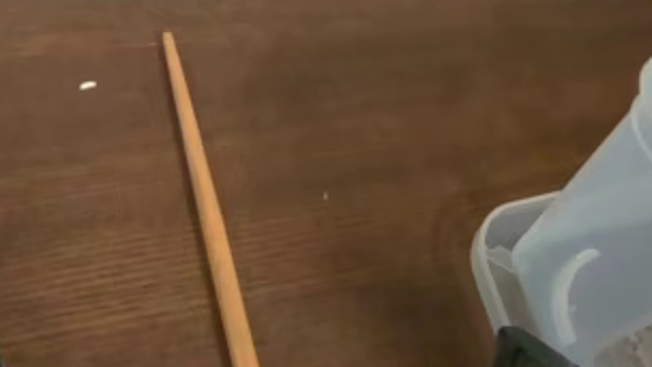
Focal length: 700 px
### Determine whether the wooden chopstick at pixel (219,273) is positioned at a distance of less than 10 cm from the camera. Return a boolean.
False

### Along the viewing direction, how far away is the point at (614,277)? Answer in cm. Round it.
21 cm.

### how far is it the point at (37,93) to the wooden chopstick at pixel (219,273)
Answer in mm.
100 mm.

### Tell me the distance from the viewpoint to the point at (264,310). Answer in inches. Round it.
9 in.

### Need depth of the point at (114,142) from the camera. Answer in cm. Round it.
25 cm.

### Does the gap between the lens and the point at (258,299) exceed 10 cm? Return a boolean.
True

